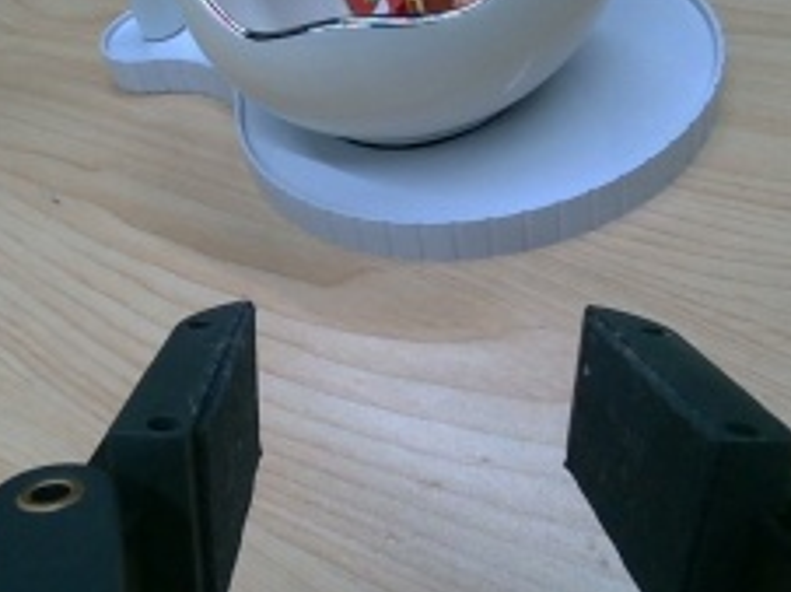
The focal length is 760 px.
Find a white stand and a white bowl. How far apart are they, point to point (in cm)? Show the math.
White stand: pixel (495, 190), depth ≈ 22.4 cm
White bowl: pixel (369, 78), depth ≈ 19.8 cm
Difference across the image ≈ 4.5 cm
Depth difference = 22.4 - 19.8 = 2.6 cm
Total distance = √(difference across the image² + depth difference²) = √(4.5² + 2.6²) = 5.2 cm
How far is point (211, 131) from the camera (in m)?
0.301
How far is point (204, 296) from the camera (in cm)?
24.3
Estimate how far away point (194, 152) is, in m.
0.294
